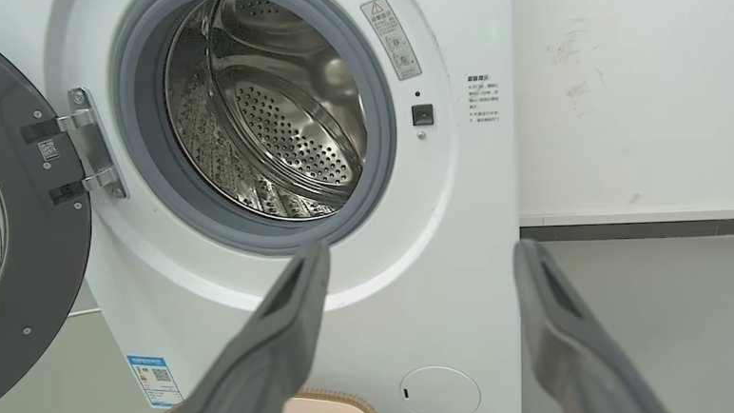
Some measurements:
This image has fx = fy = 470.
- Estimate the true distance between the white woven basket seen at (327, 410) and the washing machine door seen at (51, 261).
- 0.375 m
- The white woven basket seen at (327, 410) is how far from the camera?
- 0.612 m
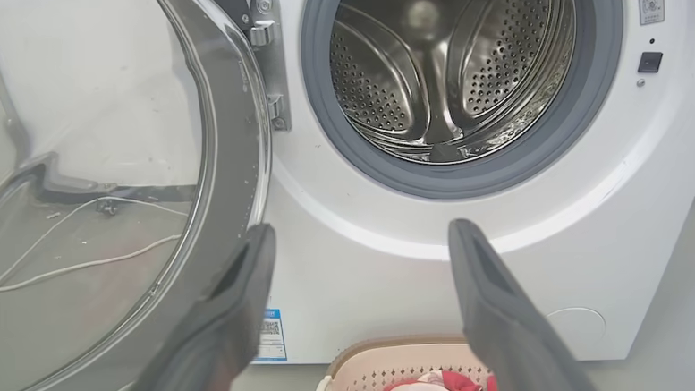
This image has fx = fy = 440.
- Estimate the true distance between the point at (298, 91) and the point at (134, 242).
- 0.239 m
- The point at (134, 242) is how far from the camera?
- 0.345 m
